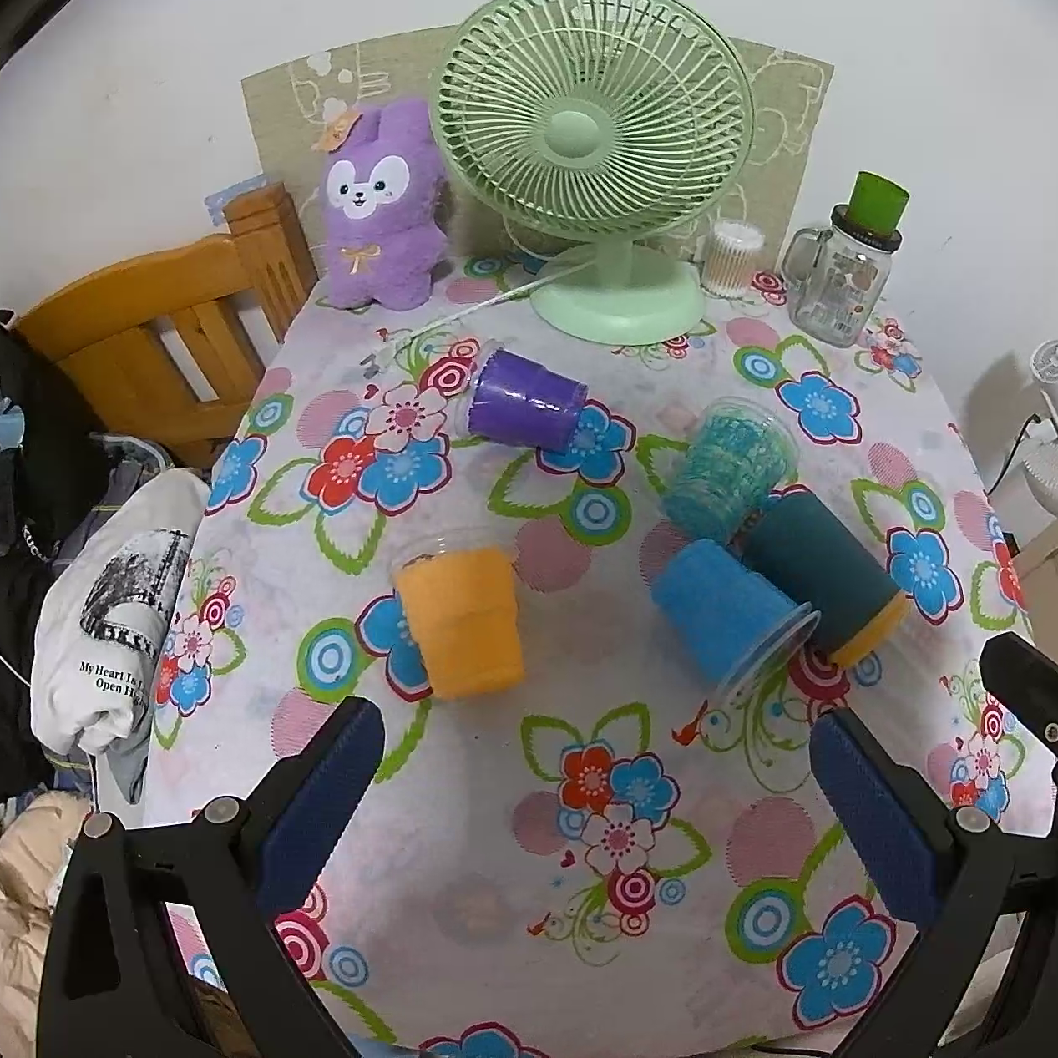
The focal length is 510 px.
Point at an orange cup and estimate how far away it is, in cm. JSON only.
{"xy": [463, 620], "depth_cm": 25.5}
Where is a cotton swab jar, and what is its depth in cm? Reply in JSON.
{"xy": [731, 257], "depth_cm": 44.5}
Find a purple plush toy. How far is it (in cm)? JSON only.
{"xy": [379, 206], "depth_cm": 36.5}
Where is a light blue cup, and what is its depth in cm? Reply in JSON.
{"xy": [726, 610], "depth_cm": 26.2}
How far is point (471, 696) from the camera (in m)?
0.29
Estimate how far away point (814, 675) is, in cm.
30.5
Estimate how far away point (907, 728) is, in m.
0.29
